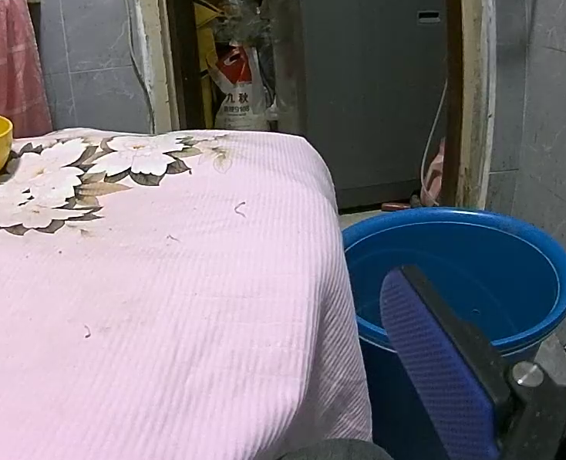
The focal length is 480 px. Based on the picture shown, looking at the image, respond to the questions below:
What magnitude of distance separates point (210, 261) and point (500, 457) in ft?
0.93

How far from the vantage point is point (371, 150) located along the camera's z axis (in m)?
1.41

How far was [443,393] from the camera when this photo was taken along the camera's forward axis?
90 millimetres

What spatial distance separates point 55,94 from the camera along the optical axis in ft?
2.86

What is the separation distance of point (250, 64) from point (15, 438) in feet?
5.68

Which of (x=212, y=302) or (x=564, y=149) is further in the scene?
(x=564, y=149)

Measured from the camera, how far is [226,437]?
8.66 inches

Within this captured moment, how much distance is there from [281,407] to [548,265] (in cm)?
35.5

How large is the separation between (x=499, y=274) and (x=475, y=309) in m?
0.06

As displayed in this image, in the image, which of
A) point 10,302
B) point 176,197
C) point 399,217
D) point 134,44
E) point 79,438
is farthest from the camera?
point 134,44

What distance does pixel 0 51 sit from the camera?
613 millimetres

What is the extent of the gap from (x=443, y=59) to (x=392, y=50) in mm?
177

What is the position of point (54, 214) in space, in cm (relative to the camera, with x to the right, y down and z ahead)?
(-21.3, -1.0, 41.0)

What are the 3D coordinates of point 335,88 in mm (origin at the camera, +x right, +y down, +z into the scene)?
(156, -393, 1303)

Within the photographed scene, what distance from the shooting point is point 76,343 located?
0.833 ft

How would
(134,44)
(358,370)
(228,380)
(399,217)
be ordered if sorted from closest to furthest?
(228,380), (358,370), (399,217), (134,44)

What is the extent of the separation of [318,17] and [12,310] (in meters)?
1.16

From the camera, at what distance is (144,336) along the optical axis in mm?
268

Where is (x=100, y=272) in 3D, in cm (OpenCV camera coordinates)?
(-12.5, 3.3, 31.5)

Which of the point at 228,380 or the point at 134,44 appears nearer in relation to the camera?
the point at 228,380

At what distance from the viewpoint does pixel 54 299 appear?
28.7cm

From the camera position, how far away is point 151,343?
263 millimetres

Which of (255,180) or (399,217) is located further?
(399,217)
